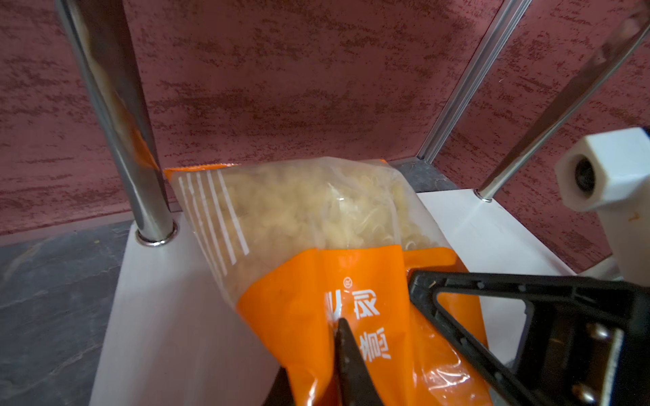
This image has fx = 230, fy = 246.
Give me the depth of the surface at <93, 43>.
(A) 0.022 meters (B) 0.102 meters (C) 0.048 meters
B
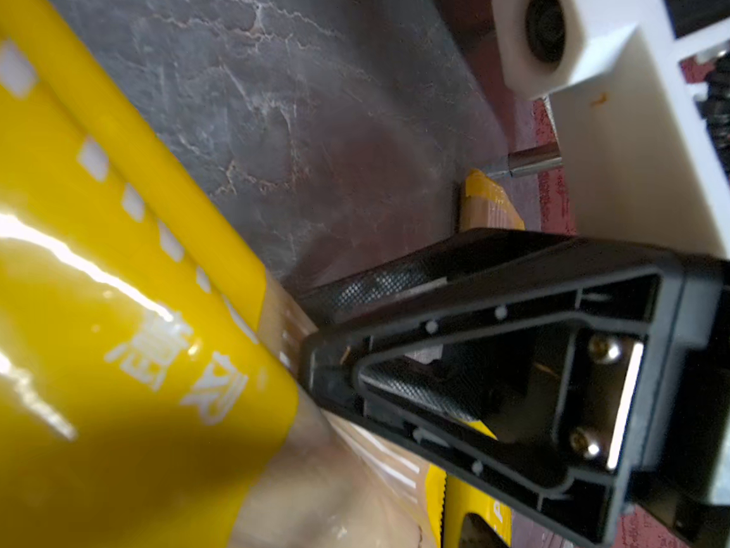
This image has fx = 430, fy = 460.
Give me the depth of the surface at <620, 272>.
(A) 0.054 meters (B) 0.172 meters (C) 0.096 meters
C
